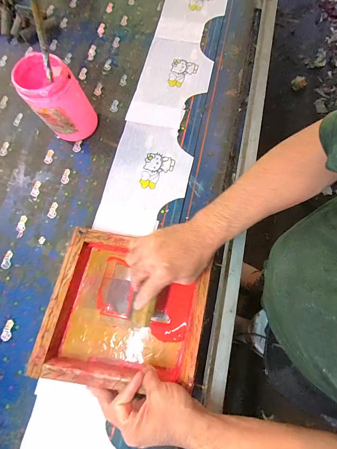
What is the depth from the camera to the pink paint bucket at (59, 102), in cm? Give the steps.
Edge pixels: (22, 57), (92, 134)
Real size parallel to the image plane ~ 20.5 cm
Apparent size = sqrt((92 - 22)**2 + (134 - 57)**2) = 104 px
Focal length ~ 260 px
Depth = focal length * real size / apparent size = 260 * 20.5 / 104 = 51.2 cm
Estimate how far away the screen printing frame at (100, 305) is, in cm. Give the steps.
Edge pixels: (49, 301), (202, 326)
Real size parallel to the image plane ~ 27.0 cm
Apparent size = sqrt((202 - 49)**2 + (326 - 301)**2) = 155 px
Depth = focal length * real size / apparent size = 260 * 27.0 / 155 = 45.3 cm
